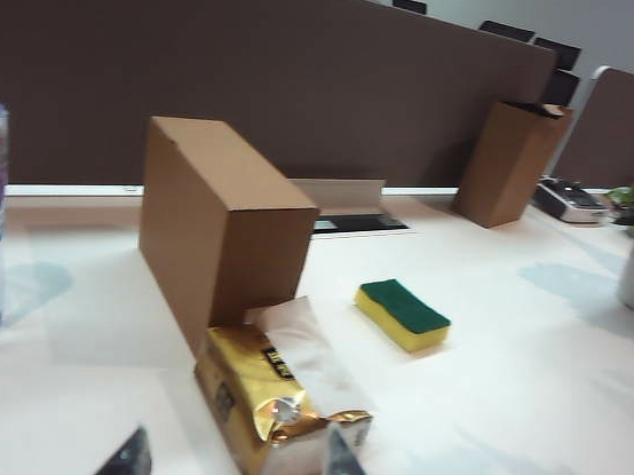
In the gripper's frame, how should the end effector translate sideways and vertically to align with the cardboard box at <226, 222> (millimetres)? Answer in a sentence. The gripper should go 45mm to the left and 114mm down.
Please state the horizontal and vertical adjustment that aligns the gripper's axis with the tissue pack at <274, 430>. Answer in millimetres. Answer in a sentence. To center the tissue pack at <274, 430> on the tool axis, the gripper moves 3mm to the left and 228mm down.
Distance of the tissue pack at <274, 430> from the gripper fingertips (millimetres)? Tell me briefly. 304mm, roughly.
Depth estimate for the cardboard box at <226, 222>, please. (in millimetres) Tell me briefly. Roughly 426mm from the viewpoint.
